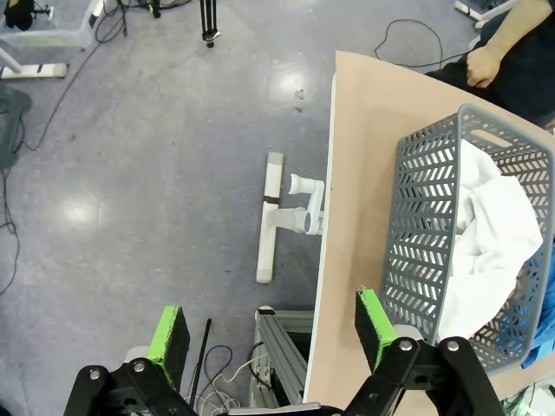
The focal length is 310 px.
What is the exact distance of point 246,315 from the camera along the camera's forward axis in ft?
4.048

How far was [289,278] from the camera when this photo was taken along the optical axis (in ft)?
4.161

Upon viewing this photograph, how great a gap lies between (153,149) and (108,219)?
332 mm

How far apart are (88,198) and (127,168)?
0.208m

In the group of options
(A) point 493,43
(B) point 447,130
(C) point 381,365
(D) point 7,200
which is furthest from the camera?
(D) point 7,200

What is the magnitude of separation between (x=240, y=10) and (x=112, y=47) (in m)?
0.591

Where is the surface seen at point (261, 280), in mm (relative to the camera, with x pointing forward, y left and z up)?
(1217, 68, -275)

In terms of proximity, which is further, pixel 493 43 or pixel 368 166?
pixel 493 43

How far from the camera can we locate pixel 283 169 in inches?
49.47

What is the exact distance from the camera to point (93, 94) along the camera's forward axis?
108.6 centimetres

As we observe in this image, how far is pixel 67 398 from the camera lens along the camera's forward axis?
1062mm

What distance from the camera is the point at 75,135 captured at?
1.076 metres

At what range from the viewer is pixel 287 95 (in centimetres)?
125.7

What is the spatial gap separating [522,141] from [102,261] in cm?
132.8

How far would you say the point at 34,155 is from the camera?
103.1 cm

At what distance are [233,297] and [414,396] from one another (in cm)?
90.5

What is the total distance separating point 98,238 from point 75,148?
0.383 meters

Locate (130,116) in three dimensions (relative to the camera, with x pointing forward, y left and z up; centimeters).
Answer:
(112.6, 59.4, 37.7)

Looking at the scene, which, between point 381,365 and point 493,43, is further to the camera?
point 493,43

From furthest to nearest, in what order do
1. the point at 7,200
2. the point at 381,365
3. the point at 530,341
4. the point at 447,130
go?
the point at 7,200 → the point at 530,341 → the point at 447,130 → the point at 381,365

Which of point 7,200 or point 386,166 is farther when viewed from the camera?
point 7,200

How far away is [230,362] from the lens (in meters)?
1.221

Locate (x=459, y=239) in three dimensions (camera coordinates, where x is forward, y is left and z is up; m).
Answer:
(0.332, -0.216, -0.035)
